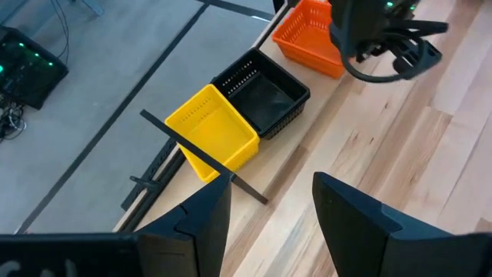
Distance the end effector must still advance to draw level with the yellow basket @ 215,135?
0.366 metres

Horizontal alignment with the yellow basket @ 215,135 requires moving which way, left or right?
left

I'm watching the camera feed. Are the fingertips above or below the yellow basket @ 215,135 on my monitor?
below

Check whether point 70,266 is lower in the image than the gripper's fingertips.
yes

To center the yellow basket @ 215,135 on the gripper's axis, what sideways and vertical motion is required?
0.076 metres to the left, then 0.100 metres down

